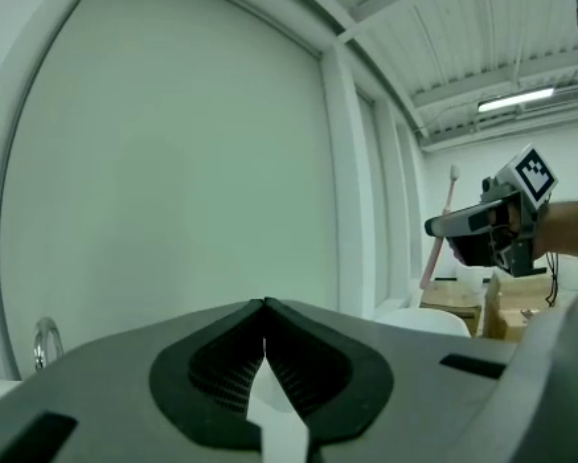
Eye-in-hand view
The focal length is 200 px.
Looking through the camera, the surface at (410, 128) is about 279 cm away.
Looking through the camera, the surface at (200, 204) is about 63 cm away.
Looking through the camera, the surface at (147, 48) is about 43 cm away.
